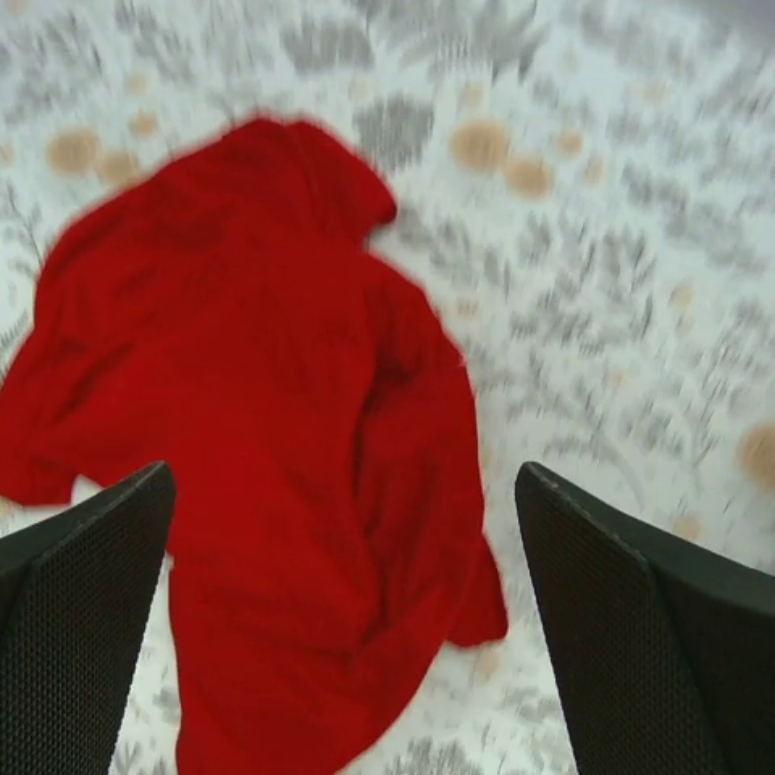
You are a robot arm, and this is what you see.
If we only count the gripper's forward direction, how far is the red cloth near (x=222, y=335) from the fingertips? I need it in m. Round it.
0.19m
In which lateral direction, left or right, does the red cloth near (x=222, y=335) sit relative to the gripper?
Left
